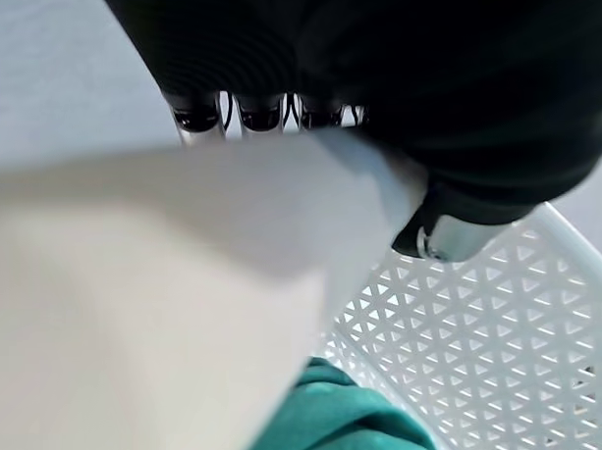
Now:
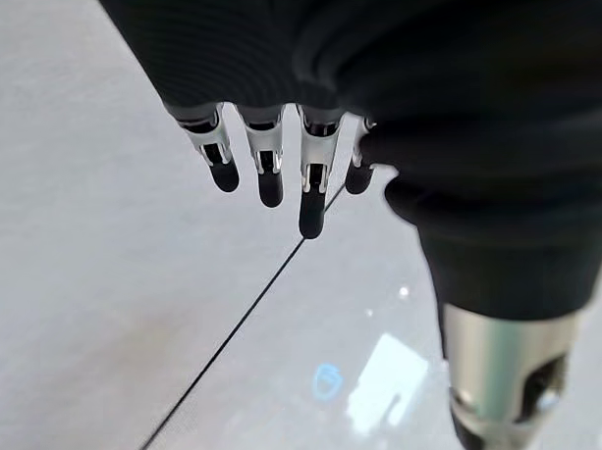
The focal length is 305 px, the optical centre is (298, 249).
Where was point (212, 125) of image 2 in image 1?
on the gripper
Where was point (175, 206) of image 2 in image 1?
hidden
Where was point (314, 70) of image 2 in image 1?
on the gripper
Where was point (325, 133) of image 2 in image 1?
on the gripper
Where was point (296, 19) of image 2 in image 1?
on the gripper
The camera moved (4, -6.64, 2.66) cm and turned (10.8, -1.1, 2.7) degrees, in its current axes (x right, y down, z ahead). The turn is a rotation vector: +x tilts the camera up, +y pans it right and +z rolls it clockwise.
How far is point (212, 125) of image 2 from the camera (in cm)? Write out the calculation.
In image 1: it moves with the camera, so can't triangulate
Depth by eye ≈ 13.2 cm
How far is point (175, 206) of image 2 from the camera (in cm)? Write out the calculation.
In image 1: hidden, so can't triangulate
Depth by eye ≈ 53.4 cm
